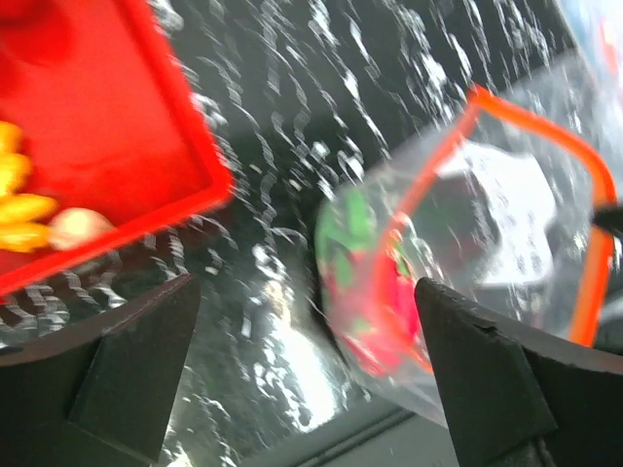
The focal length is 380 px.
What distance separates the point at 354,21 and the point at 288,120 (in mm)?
173

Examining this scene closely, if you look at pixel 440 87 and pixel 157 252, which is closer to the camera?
pixel 157 252

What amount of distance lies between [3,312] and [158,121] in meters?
0.243

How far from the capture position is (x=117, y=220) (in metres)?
0.388

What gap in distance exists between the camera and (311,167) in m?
0.452

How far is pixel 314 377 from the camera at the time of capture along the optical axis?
16.26 inches

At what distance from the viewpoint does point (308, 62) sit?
47.4 centimetres

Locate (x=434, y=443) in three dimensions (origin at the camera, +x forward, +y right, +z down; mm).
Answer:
(427, 138, 234)

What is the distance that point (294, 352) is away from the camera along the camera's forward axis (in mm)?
412

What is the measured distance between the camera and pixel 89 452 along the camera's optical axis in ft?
0.262

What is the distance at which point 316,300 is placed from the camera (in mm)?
428

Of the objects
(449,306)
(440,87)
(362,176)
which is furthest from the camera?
(440,87)

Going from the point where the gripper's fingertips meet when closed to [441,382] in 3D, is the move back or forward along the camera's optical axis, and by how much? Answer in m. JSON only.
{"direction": "back", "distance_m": 0.027}

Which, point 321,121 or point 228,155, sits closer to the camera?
point 228,155

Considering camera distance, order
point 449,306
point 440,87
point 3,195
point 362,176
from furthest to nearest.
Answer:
1. point 440,87
2. point 362,176
3. point 3,195
4. point 449,306

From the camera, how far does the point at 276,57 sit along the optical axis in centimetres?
46.5

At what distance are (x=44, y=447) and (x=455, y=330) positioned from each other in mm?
100

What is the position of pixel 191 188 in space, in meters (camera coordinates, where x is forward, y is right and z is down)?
(0.411, -0.132, -0.053)

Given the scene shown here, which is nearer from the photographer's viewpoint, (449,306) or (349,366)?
(449,306)

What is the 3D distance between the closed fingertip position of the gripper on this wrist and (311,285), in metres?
0.282

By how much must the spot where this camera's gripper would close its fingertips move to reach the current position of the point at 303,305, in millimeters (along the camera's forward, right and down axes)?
(274, -9, 56)

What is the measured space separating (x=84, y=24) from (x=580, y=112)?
65.3cm

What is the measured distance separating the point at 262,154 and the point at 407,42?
0.857 feet

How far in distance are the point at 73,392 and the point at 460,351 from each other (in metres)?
0.094

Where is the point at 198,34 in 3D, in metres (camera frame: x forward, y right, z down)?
(0.448, -0.137, -0.241)

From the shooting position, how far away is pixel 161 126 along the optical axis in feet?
1.358

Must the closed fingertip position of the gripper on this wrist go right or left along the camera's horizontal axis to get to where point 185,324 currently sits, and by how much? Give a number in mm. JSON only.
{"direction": "left", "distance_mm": 43}
